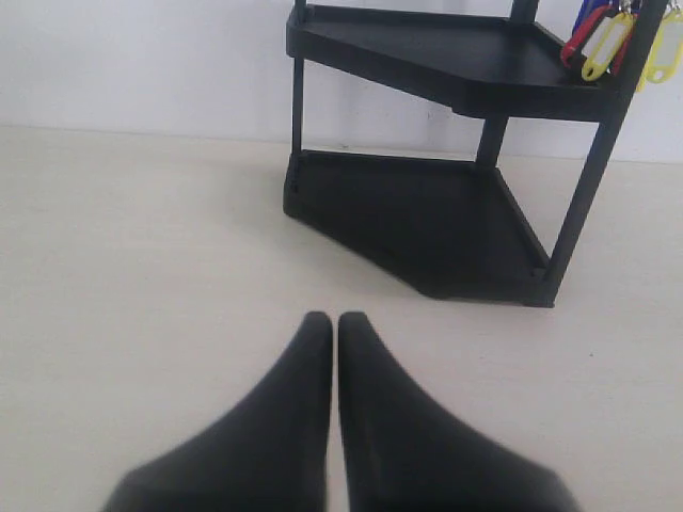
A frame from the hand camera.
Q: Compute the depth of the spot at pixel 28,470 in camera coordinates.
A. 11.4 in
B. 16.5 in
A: A.
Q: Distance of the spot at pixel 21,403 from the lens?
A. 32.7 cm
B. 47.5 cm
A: A.
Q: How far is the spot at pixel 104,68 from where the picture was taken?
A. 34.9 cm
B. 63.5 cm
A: B.
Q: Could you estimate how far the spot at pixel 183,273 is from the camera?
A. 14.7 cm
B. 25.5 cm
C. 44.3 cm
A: C.
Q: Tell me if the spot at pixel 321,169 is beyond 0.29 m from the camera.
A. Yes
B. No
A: A.
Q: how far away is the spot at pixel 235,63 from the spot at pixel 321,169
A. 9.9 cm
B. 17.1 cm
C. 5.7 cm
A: B.
